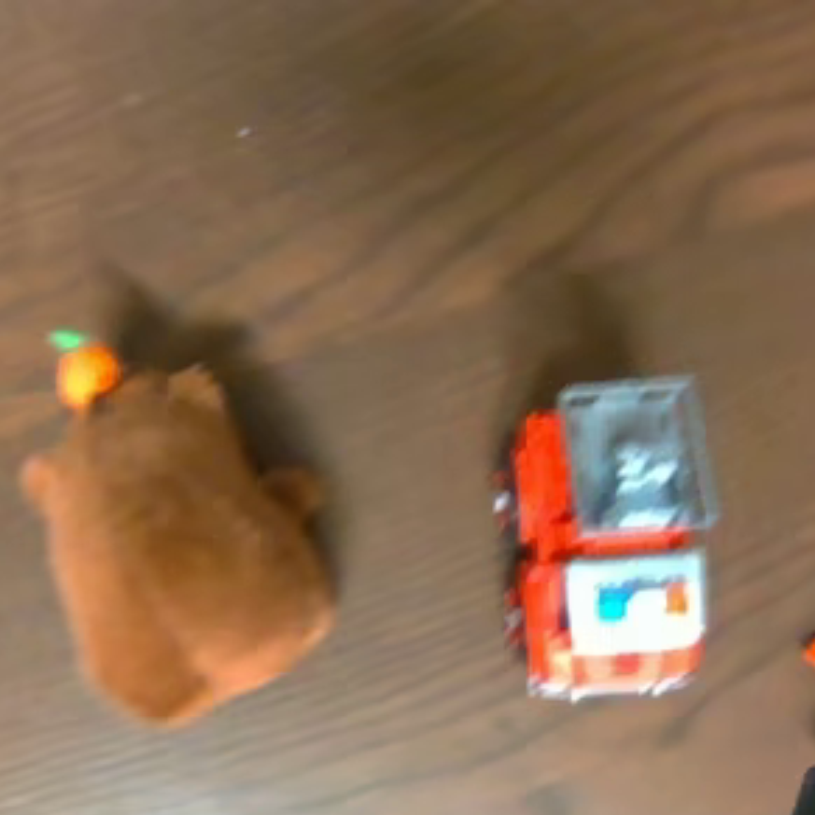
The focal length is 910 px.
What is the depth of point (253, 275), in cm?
34.6
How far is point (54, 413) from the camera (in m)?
0.348
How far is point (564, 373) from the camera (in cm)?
33.8
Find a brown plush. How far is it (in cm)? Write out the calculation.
Position in the image: (183, 550)
Endpoints: (133, 377), (240, 693)
Span in the image = √((240 − 133)² + (693 − 377)²) = 334 px
Actual span ≈ 10.6 cm
Depth = focal length × actual span / span in the image = 910 × 10.6 / 334 = 28.9 cm
